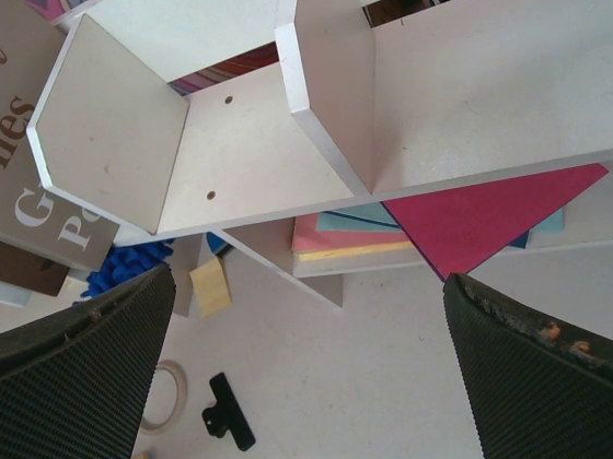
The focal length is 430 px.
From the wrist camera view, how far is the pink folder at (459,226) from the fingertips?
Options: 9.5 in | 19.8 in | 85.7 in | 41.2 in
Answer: 9.5 in
